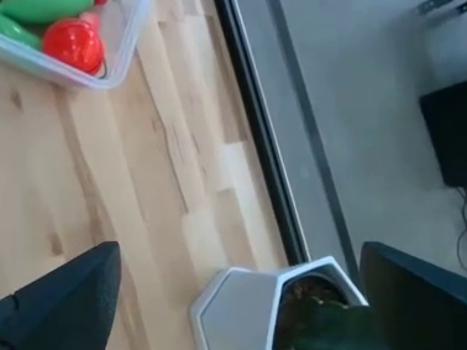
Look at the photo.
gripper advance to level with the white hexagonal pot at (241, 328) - 20.3cm
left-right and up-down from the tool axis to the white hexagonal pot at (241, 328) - right 1.4cm, then down 19.0cm
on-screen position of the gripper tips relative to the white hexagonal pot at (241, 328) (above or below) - above
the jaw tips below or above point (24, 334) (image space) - above
